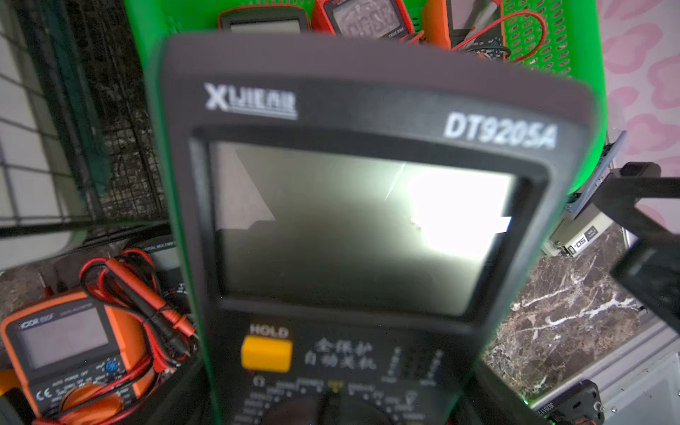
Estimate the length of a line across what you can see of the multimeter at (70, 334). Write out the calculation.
Real span: about 8.0 cm
Edge pixels: (54, 297), (96, 390)
Span in pixels = sqrt((96 - 54)^2 + (390 - 297)^2) = 102 px
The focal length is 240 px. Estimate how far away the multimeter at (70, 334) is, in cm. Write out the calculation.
Distance from the camera = focal length * real span / span in pixels = 240 * 8.0 / 102 = 18.8 cm
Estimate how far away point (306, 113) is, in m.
0.043
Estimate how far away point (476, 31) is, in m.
0.242
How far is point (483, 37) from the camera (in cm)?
24.8
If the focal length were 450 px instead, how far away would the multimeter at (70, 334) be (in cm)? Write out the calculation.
Distance from the camera = focal length * real span / span in pixels = 450 * 8.0 / 102 = 35.3 cm
